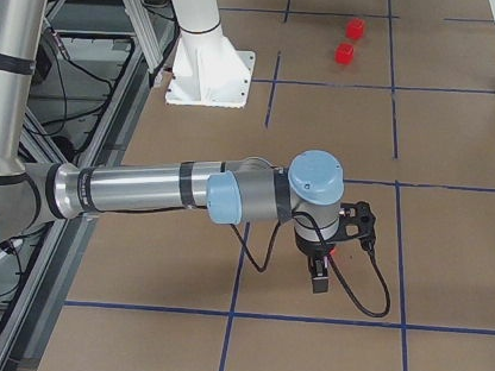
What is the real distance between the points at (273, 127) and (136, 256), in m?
0.55
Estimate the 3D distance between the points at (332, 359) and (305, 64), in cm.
100.0
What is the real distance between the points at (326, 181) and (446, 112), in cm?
93.6
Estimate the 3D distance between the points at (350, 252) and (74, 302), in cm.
67.3
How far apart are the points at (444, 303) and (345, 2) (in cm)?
126.8
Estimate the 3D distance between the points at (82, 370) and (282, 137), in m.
0.79
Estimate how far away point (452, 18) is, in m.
1.70
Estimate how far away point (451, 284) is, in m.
1.07
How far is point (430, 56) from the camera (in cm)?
156.5
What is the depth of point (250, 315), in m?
1.02
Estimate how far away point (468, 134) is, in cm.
135.1
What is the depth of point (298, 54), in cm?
156.8
